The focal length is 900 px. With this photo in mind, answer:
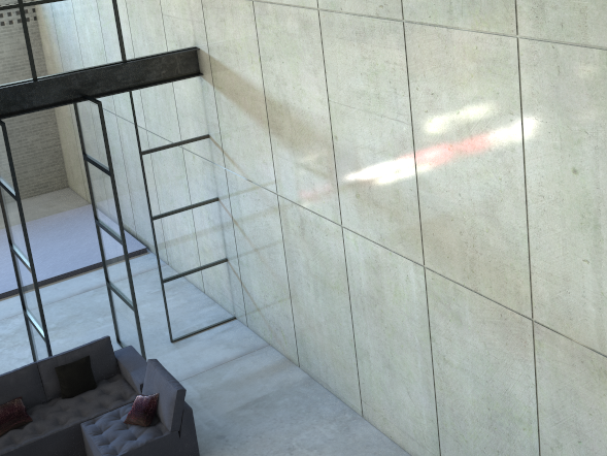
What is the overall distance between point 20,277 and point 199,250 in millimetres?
2247

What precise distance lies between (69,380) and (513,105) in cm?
637

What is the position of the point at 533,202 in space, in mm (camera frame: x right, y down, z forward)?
(1736, -186, 6770)

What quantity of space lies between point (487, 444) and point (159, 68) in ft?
19.9

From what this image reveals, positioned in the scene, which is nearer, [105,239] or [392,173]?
[392,173]

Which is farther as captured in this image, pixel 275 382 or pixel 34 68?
pixel 275 382

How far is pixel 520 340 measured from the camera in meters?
7.42

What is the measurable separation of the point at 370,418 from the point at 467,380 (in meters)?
2.17

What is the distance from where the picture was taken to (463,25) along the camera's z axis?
685 cm

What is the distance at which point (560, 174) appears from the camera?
6419mm

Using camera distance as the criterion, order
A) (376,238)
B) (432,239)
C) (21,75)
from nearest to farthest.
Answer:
(432,239) < (376,238) < (21,75)

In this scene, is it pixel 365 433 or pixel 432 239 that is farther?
pixel 365 433

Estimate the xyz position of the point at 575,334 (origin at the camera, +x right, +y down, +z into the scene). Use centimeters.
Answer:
(204, 80, 681)

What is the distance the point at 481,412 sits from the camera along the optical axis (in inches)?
324

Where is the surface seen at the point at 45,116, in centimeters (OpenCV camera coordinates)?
(-525, -230, 1878)

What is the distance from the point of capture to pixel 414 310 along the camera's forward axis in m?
8.73

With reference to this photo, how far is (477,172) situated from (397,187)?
1237 mm

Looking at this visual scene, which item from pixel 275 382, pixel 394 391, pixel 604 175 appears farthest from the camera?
pixel 275 382

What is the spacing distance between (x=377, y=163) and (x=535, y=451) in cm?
286

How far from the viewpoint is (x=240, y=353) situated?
12042mm

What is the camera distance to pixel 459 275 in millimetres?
7913

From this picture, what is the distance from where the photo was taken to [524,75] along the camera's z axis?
6427mm

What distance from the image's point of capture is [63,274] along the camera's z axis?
1496 cm
